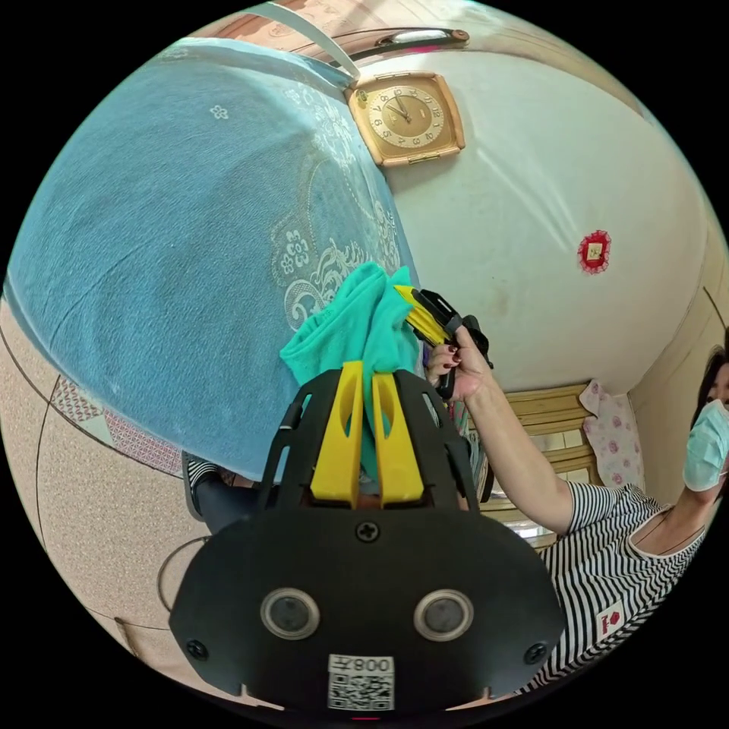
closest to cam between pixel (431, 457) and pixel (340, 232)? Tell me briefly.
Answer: Pretty sure it's pixel (431, 457).
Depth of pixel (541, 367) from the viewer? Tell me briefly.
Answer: 66.1 inches from the camera.
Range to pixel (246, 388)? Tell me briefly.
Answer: It's about 5.9 inches away.
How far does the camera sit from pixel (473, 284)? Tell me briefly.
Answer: Around 46.0 inches.
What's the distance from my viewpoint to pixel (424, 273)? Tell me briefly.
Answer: Approximately 46.0 inches.
